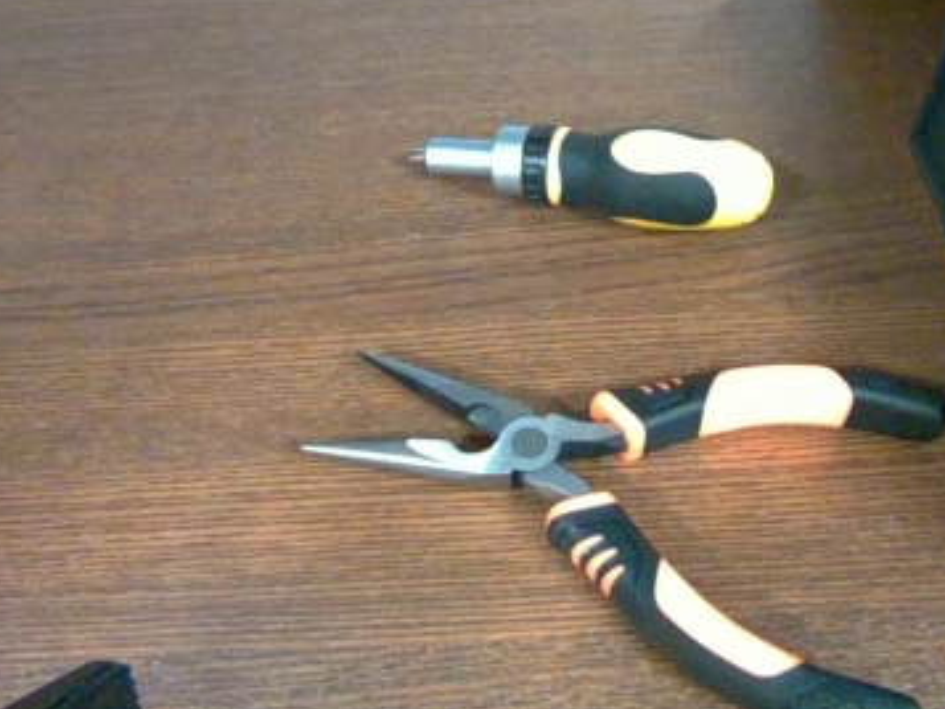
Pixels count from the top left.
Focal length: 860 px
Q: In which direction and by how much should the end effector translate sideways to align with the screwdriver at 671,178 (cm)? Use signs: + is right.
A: 3.5
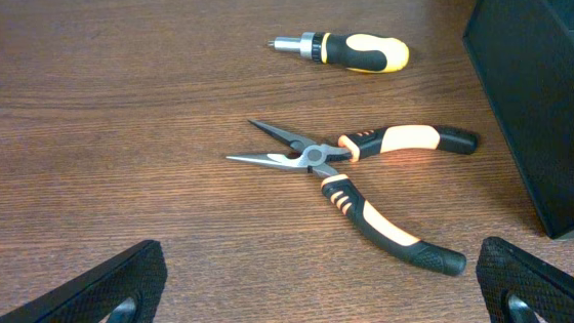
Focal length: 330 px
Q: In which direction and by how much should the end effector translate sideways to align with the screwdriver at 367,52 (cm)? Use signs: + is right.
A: 3.3
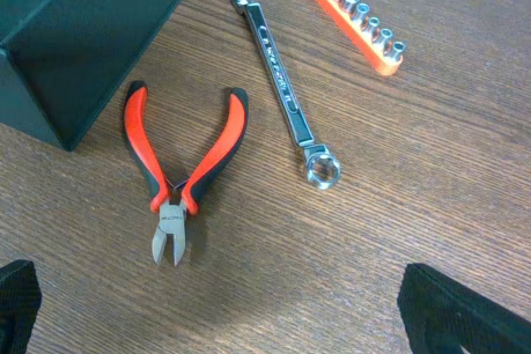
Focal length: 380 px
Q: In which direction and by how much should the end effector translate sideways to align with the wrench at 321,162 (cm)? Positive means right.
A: 5.6
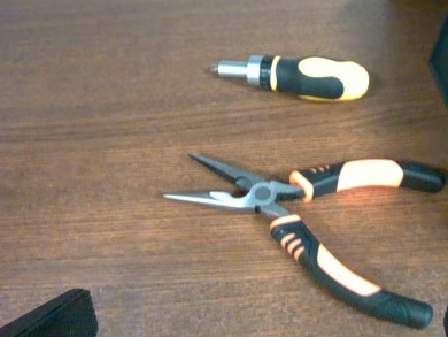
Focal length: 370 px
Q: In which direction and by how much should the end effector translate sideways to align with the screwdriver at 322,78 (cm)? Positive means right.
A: 3.3
